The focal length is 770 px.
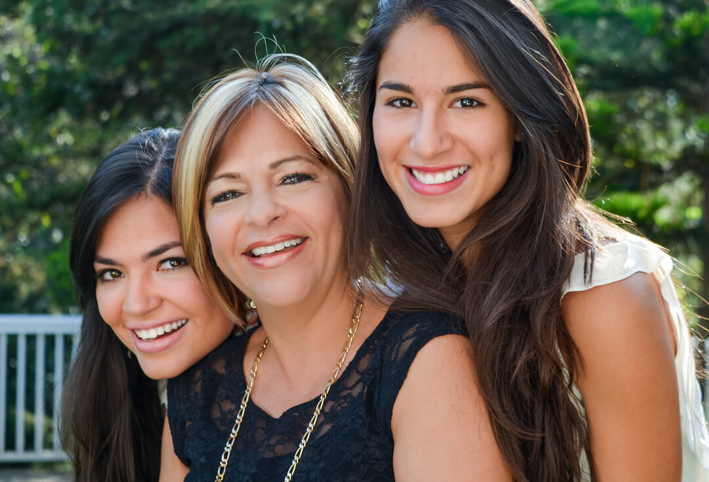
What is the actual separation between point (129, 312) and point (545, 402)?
58.0 inches

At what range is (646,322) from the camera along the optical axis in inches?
82.2

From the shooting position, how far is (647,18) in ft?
22.7

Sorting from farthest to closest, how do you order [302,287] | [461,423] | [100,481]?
[100,481]
[302,287]
[461,423]

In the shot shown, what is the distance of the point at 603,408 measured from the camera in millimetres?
2129

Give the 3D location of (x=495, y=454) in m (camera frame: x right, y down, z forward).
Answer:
(0.37, 0.56, 2.02)

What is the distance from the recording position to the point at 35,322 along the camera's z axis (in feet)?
19.4

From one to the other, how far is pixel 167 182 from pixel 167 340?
58cm

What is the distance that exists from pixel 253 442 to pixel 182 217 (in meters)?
0.78

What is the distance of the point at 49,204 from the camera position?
26.1ft

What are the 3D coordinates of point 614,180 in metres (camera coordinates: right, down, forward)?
(2.31, -0.54, 6.86)

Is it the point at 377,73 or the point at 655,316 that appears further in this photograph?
the point at 377,73

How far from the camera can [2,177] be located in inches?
340

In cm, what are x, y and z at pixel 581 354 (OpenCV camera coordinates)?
(63, 31, 213)

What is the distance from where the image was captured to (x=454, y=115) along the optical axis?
227 cm

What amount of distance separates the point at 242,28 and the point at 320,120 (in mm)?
4852

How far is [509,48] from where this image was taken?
7.29 ft

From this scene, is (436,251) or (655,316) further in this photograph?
(436,251)

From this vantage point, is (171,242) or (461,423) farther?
(171,242)

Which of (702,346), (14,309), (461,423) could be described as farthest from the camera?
(14,309)

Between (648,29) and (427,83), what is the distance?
563cm

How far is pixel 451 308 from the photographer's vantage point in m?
2.25

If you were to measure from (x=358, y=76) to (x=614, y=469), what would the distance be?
1.47 metres
